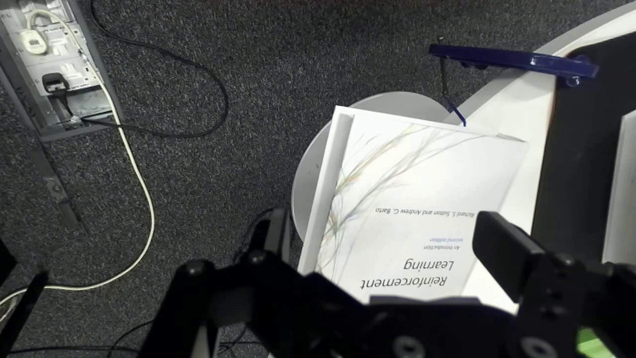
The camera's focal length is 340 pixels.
The depth of pixel (21, 97) is 0.82 m.
From the lens, pixel (455, 206) is about 0.31 m away.
In this image, the depth of pixel (82, 92) is roughly 0.89 m.
Pixel (350, 18) sits 0.98 m from the camera.
From the lens, pixel (99, 266) is about 1.02 m away.
The image puts pixel (357, 241) at a depth of 0.29 m.
Pixel (279, 134) appears at a camera distance of 1.04 m.
The distance separating pixel (82, 92) and pixel (21, 97) is roughly 0.13 m.
